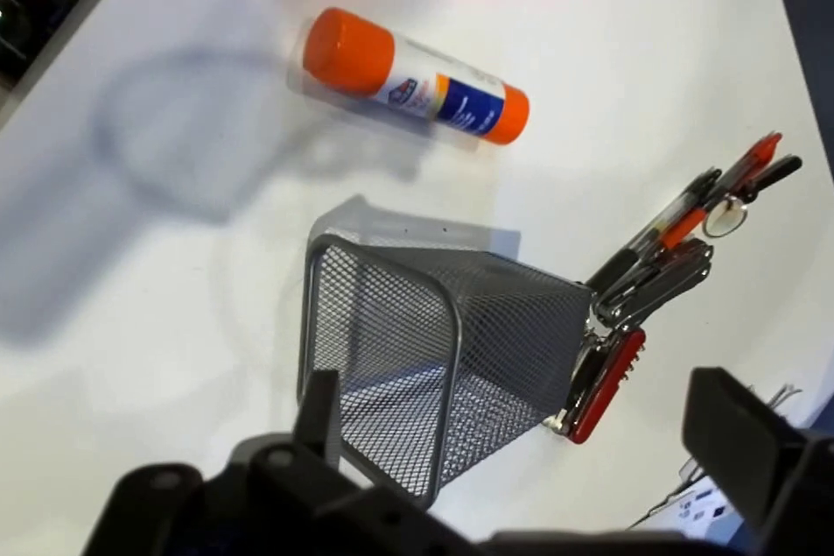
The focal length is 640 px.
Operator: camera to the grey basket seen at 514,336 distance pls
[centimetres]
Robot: 26.7
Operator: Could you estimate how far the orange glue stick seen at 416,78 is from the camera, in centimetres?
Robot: 26.2
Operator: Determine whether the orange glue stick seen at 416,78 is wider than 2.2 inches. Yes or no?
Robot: no
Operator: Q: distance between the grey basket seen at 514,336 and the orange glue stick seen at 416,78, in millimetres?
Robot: 113
